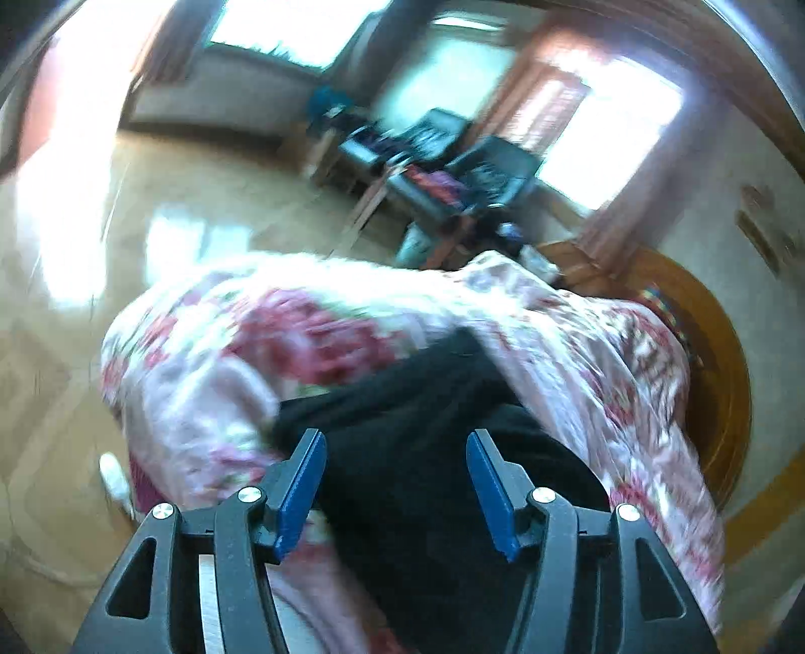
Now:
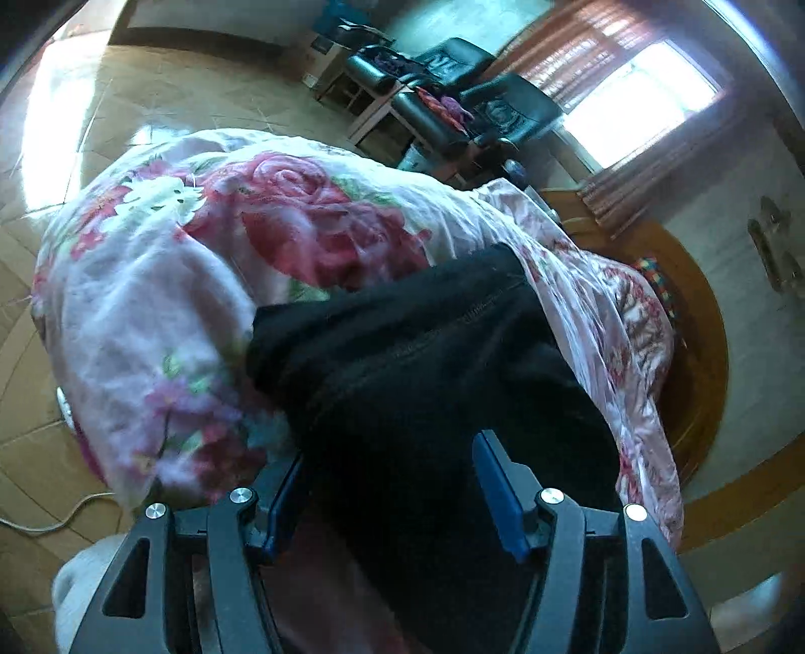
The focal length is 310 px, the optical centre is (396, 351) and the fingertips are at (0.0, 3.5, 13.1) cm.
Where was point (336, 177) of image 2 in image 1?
[324, 302]
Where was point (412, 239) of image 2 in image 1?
[384, 341]
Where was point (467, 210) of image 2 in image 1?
[436, 304]
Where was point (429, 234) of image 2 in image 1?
[402, 334]
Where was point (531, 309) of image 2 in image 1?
[489, 379]
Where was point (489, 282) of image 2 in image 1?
[446, 365]
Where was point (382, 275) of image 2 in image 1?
[364, 371]
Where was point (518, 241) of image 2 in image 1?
[487, 319]
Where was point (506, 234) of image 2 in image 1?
[474, 315]
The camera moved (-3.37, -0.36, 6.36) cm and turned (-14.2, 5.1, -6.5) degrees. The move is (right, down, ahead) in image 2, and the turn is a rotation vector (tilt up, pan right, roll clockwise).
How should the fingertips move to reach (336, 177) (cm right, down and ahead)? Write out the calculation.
Match in image 1: (324, 302)
Lens distortion: too large to triangulate
Depth ≈ 14.3 cm
Right of the camera ≈ -3.1 cm
Down from the camera ≈ -9.2 cm
Offset = (right, down, depth) - fingertips = (-3.1, -9.2, 14.3) - (0.0, 3.5, 13.1) = (-3.1, -12.7, 1.2) cm
Would the fingertips close on that exact spot? no
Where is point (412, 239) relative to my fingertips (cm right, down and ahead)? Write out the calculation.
Match in image 1: (384, 341)
Lens distortion: small
Without the rotation = (384, 341) rotated by (14.2, -5.1, 6.5) degrees = (361, 259)
Disparity in x = 361 - 412 = -51 px
Pixels from centre = 361 - 396 = -35 px
Depth = (focal length · move right - pixels from centre · move ahead) / disparity = (310 · (-3.37) - (-35) · 6.36) / (-51) = (-1044.7 - (-222.6)) / (-51) = -822.1 / (-51) = 16.1 cm
Right of the camera ≈ 0.9 cm
Down from the camera ≈ -6.0 cm
Offset = (right, down, depth) - fingertips = (0.9, -6.0, 16.1) - (0.0, 3.5, 13.1) = (0.9, -9.5, 3.0) cm
Would the fingertips close on that exact spot? no
